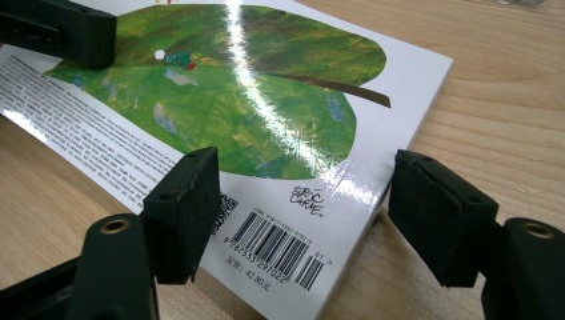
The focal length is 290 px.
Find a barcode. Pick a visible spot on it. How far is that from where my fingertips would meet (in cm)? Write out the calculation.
Where the fingertips would meet: pixel (304, 176), depth ≈ 11.2 cm
Barcode: pixel (275, 247), depth ≈ 8.7 cm
Forward = object depth − fingertip depth = 8.7 − 11.2 = -2.5 cm
Right of the fingertips ≈ -1.1 cm
Down from the fingertips ≈ 2.0 cm
Distance = √(forward² + right² + down²) = √((-2.5)² + (-1.1)² + 2.0²) = 3.4 cm
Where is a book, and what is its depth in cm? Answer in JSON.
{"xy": [256, 78], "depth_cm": 12.7}
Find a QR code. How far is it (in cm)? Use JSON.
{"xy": [229, 203], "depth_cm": 9.6}
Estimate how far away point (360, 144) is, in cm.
10.1
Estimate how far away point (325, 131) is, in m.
0.105
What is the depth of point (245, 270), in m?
0.085
